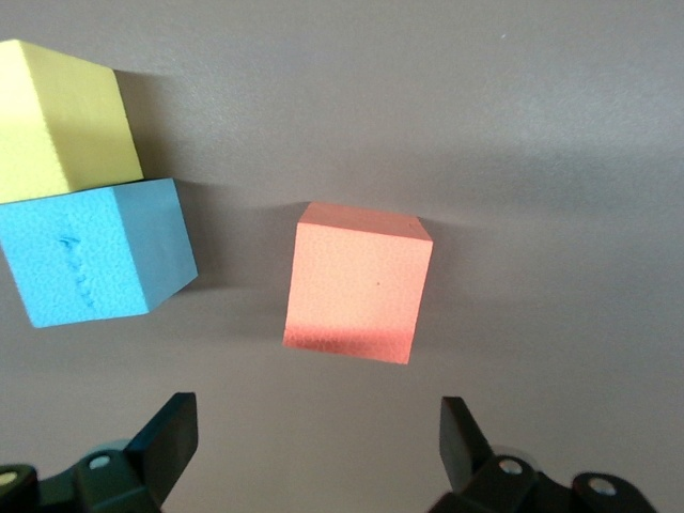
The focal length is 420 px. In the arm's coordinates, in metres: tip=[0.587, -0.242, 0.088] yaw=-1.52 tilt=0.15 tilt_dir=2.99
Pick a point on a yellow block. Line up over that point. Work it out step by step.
Yellow block: at (65, 133)
Where the gripper would land: (333, 325)
Error right in the image ≈ -0.110 m
Error up in the image ≈ 0.114 m
Image right, in the arm's axes = (cos(yaw), sin(yaw)) = (cos(-1.52), sin(-1.52)) = (0.051, -0.999)
Image up, in the arm's axes = (-sin(yaw), cos(yaw)) = (0.999, 0.051)
Move = error right * image right + error up * image up = -0.110 * (0.051, -0.999) + 0.114 * (0.999, 0.051) = (0.108, 0.116) m
Goal = tip + move = (0.587, -0.242) + (0.108, 0.116) = (0.695, -0.126) m
Length of the move = sqrt(0.108^2 + 0.116^2) = 0.158 m
Lined up before the move (within 0.02 m)? 0.158 >= 0.02, so no
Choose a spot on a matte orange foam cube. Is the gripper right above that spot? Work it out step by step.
Matte orange foam cube: at (359, 267)
Where the gripper would land: (333, 325)
Error right in the image ≈ 0.017 m
Error up in the image ≈ 0.053 m
Image right, in the arm's axes = (cos(yaw), sin(yaw)) = (cos(-1.52), sin(-1.52)) = (0.051, -0.999)
Image up, in the arm's axes = (-sin(yaw), cos(yaw)) = (0.999, 0.051)
Move = error right * image right + error up * image up = 0.017 * (0.051, -0.999) + 0.053 * (0.999, 0.051) = (0.054, -0.014) m
Goal = tip + move = (0.587, -0.242) + (0.054, -0.014) = (0.641, -0.256) m
Length of the move = sqrt(0.054^2 + (-0.014)^2) = 0.056 m
Lined up (within 0.02 m)? 0.056 >= 0.02, so no
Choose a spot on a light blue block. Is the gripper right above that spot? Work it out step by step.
Light blue block: at (98, 253)
Where the gripper would land: (333, 325)
Error right in the image ≈ -0.100 m
Error up in the image ≈ 0.061 m
Image right, in the arm's axes = (cos(yaw), sin(yaw)) = (cos(-1.52), sin(-1.52)) = (0.051, -0.999)
Image up, in the arm's axes = (-sin(yaw), cos(yaw)) = (0.999, 0.051)
Move = error right * image right + error up * image up = -0.100 * (0.051, -0.999) + 0.061 * (0.999, 0.051) = (0.056, 0.103) m
Goal = tip + move = (0.587, -0.242) + (0.056, 0.103) = (0.643, -0.139) m
Length of the move = sqrt(0.056^2 + 0.103^2) = 0.117 m
Lined up (within 0.02 m)? 0.117 >= 0.02, so no
